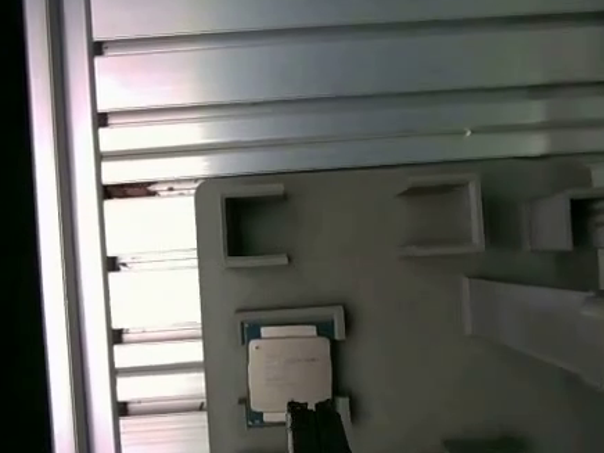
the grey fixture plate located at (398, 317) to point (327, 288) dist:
41 mm
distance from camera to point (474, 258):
300 mm
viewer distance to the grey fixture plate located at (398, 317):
296 mm
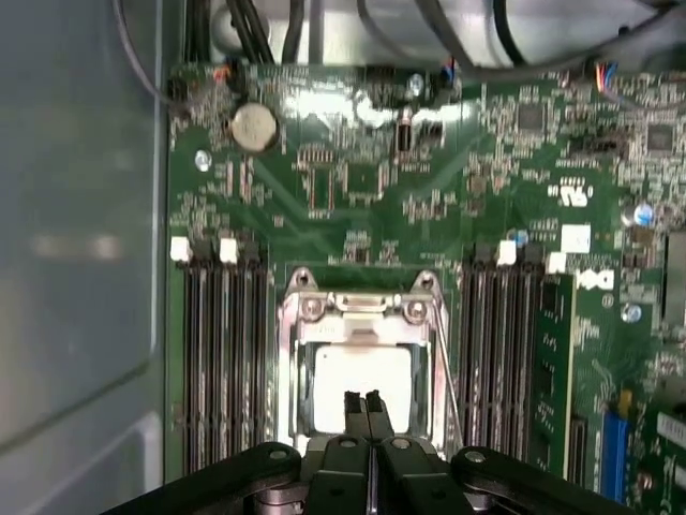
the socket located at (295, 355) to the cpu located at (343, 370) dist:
23 mm
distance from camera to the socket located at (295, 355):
194 mm
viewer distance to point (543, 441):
180 mm
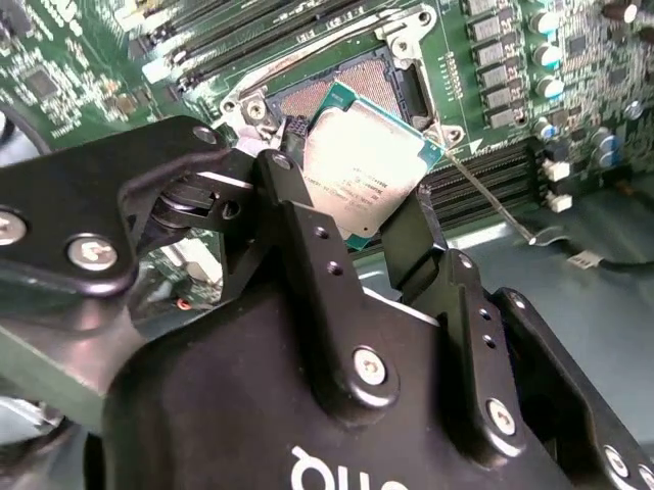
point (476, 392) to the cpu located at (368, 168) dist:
91 mm
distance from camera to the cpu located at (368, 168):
147 mm
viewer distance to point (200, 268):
249 mm
